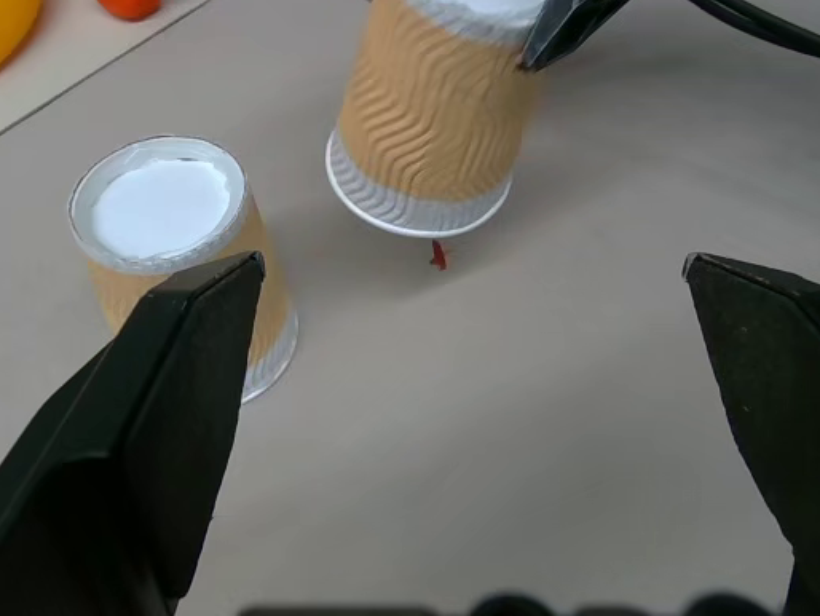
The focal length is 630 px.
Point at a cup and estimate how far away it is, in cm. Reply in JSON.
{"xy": [425, 141], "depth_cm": 20.1}
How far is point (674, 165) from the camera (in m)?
0.33
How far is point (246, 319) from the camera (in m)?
0.09
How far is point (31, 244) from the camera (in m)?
0.28
